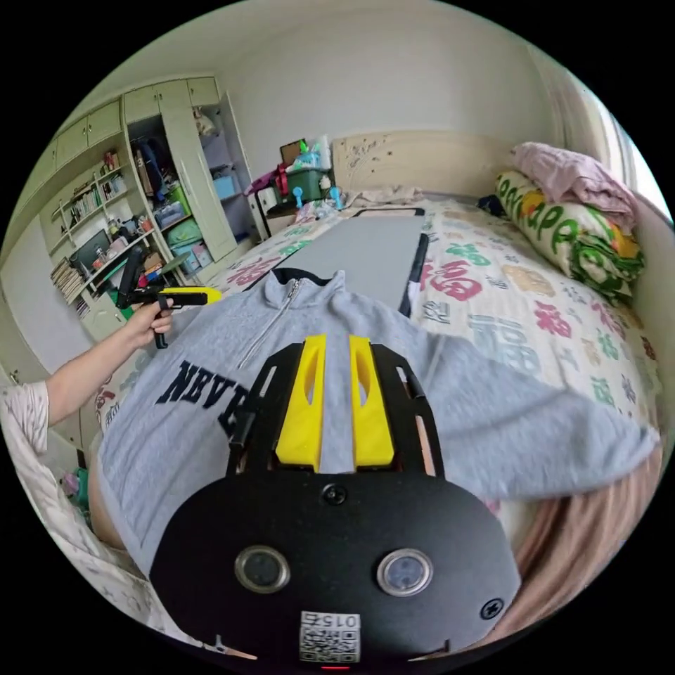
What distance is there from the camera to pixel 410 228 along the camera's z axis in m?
0.748

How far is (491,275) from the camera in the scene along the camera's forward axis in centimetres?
46.2

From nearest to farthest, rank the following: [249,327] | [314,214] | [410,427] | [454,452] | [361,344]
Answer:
1. [410,427]
2. [361,344]
3. [454,452]
4. [249,327]
5. [314,214]

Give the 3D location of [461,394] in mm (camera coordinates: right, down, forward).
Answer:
(188, 80, 263)

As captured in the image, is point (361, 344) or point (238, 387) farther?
point (238, 387)

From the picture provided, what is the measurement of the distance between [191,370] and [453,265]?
75.1 cm

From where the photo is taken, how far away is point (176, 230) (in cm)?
160.7

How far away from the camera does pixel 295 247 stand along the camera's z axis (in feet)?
2.698

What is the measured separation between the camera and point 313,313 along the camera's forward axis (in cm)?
42.5

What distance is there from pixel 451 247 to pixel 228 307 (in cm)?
78.2

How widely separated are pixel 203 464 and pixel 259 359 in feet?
0.692

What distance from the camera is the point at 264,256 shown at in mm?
846

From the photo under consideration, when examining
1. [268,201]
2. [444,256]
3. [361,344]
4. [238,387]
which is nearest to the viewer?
[361,344]

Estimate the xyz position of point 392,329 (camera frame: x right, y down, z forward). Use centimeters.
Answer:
(9.7, -2.3, 34.5)

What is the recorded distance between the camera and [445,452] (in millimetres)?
215

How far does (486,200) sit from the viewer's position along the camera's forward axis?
97.6cm

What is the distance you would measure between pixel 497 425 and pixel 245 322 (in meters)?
0.544

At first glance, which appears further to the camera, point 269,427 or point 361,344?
point 361,344

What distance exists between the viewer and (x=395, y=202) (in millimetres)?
1230

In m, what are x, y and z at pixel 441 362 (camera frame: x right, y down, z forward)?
(0.174, 0.033, 0.305)

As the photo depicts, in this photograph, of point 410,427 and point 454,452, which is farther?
point 454,452

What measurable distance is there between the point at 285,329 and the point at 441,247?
612mm

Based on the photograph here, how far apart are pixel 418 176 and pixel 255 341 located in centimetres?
185.0
